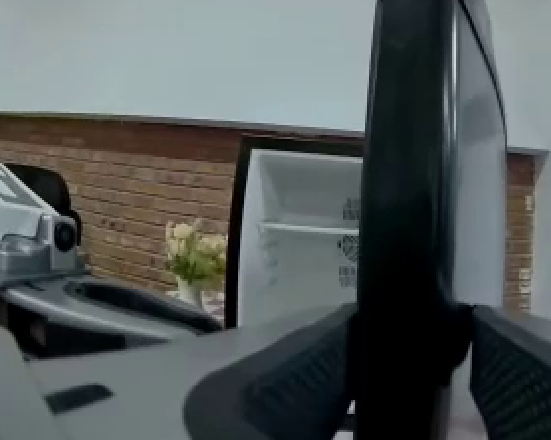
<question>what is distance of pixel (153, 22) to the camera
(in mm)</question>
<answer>Depth: 1352 mm.</answer>
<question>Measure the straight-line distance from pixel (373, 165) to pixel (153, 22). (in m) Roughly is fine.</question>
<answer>roughly 1.68 m</answer>
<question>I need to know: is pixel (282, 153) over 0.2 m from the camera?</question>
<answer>yes</answer>
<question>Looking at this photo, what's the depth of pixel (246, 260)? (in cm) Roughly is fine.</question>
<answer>It's roughly 52 cm from the lens.</answer>
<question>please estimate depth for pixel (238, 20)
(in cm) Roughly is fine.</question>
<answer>Somewhere near 120 cm.</answer>
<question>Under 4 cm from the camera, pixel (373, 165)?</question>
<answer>no</answer>
